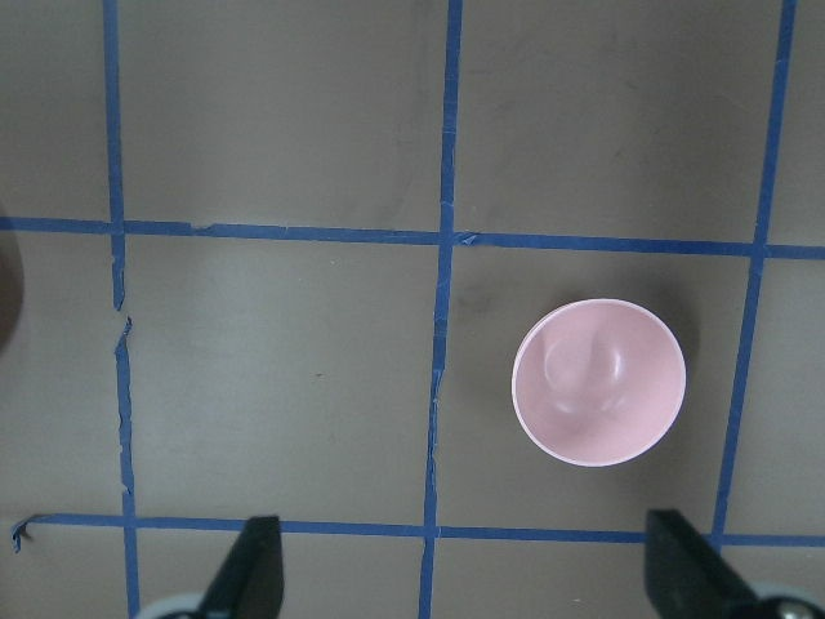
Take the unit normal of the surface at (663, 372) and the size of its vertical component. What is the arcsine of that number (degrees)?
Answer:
26°
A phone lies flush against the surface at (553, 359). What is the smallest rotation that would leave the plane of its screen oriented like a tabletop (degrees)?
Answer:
4°
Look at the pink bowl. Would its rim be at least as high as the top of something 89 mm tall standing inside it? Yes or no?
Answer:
No
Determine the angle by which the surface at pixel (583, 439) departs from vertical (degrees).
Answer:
20°
